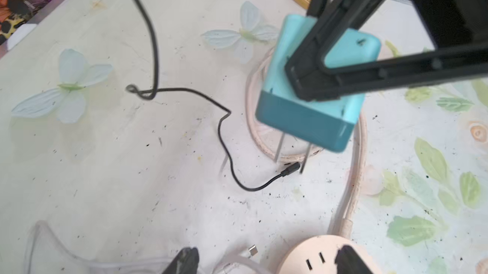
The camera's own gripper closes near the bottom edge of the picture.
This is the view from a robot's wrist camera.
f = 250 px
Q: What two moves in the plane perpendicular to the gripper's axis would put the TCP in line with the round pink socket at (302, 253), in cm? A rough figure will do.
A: It's 3 cm right and 11 cm down in the gripper's frame.
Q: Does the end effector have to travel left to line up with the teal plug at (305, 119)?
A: No
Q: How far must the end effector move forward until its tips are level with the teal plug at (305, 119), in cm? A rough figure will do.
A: Estimated 3 cm.
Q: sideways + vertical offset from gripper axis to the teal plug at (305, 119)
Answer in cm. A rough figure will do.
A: The in-plane displacement from the gripper axis to the teal plug at (305, 119) amounts to 2 cm right and 4 cm up.
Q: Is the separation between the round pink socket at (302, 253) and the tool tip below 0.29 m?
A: Yes
